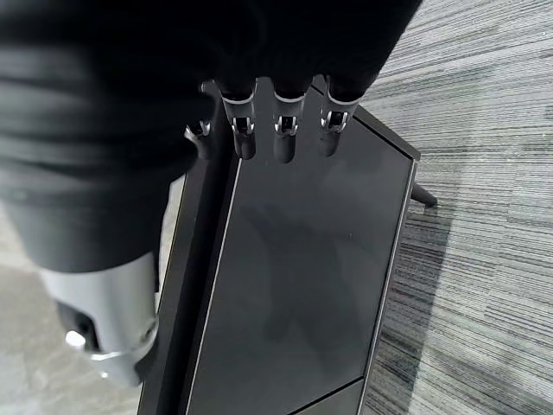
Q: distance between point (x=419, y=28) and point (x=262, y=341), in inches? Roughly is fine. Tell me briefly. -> The actual distance between point (x=419, y=28) and point (x=262, y=341) is close to 33 in.
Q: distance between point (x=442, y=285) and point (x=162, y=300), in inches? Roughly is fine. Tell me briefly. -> The actual distance between point (x=442, y=285) and point (x=162, y=300) is close to 23 in.
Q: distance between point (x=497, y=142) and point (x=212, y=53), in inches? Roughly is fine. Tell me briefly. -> The actual distance between point (x=497, y=142) and point (x=212, y=53) is close to 27 in.
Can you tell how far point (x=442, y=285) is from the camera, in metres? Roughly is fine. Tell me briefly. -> Point (x=442, y=285) has a depth from the camera of 0.57 m.
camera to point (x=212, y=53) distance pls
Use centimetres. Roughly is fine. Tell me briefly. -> The estimated depth of point (x=212, y=53) from the camera is 6 cm.
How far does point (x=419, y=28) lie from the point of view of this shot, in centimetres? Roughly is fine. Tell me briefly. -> Point (x=419, y=28) appears at a camera distance of 70 cm.
